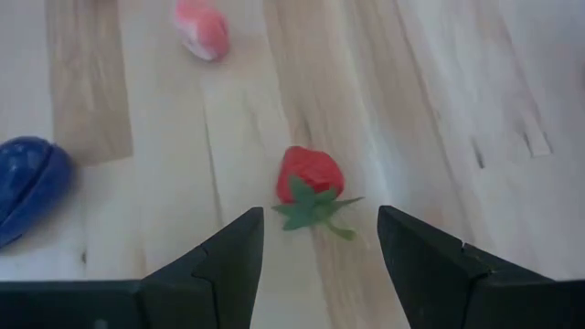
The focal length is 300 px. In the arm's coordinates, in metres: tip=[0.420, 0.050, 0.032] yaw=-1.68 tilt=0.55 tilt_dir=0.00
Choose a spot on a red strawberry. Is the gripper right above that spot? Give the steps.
Red strawberry: at (307, 164)
Going straight down, the gripper lands at: (320, 218)
Error right in the picture: about -0.006 m
Error up in the picture: about 0.024 m
Picture right, in the arm's axes = (cos(yaw), sin(yaw)) = (cos(-1.68), sin(-1.68)) = (-0.109, -0.994)
Picture up, in the arm's axes = (-sin(yaw), cos(yaw)) = (0.994, -0.109)
Move = error right * picture right + error up * picture up = -0.006 * (-0.109, -0.994) + 0.024 * (0.994, -0.109) = (0.025, 0.003) m
Target = tip + move = (0.420, 0.050) + (0.025, 0.003) = (0.445, 0.053) m
Distance to move = sqrt(0.025^2 + 0.003^2) = 0.025 m
Lined up (within 0.02 m)? 0.025 >= 0.02, so no
